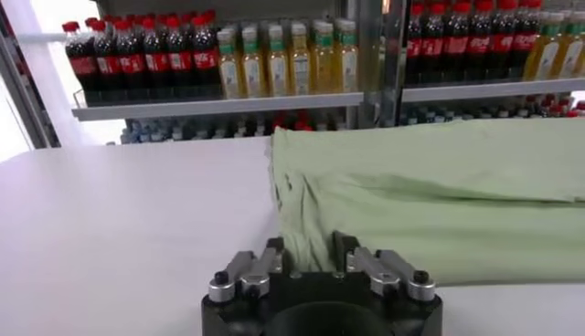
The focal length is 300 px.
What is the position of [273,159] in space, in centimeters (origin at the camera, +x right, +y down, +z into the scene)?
(-2.2, -1.6, 36.2)

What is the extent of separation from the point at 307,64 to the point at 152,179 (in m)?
0.681

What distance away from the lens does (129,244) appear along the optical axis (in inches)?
9.82

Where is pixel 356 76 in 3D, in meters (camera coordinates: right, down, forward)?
(0.198, -0.296, 0.924)

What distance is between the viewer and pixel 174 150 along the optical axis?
1.348 ft

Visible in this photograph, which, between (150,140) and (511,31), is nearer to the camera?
(511,31)

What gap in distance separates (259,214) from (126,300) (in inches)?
4.78

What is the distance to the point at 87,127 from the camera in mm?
1373

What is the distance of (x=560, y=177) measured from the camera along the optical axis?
297 millimetres

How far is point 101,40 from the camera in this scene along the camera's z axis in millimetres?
849

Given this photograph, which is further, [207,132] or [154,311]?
[207,132]

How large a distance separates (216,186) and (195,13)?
891mm

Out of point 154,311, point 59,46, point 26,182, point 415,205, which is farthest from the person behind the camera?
point 59,46

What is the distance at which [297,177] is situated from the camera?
1.040ft

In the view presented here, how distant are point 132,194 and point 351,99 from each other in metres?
0.747

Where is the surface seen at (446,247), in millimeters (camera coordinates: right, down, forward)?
(127, 62, 247)

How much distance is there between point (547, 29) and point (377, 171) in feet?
3.254

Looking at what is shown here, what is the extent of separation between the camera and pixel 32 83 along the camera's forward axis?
0.794 meters

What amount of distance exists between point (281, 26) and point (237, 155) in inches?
26.26

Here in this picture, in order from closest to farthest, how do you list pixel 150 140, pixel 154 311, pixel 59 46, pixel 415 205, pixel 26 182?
pixel 154 311
pixel 415 205
pixel 26 182
pixel 150 140
pixel 59 46

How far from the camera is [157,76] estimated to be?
89.3 centimetres

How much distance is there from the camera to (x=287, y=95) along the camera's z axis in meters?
0.937

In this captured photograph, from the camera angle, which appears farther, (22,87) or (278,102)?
(22,87)
